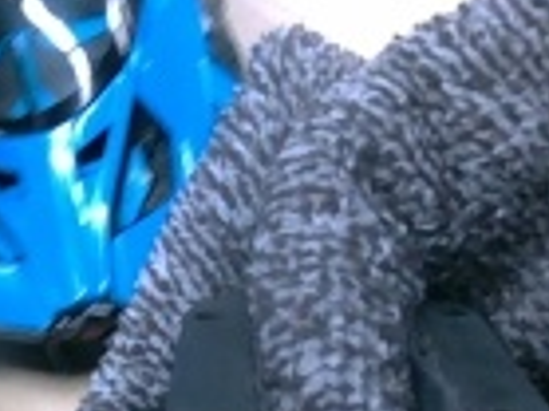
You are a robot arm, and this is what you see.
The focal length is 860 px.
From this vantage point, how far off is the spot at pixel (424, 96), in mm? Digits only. 84
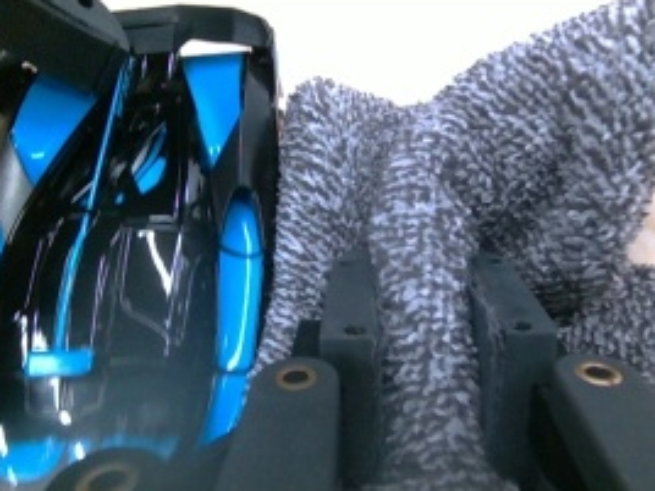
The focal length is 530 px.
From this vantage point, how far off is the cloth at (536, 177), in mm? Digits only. 83
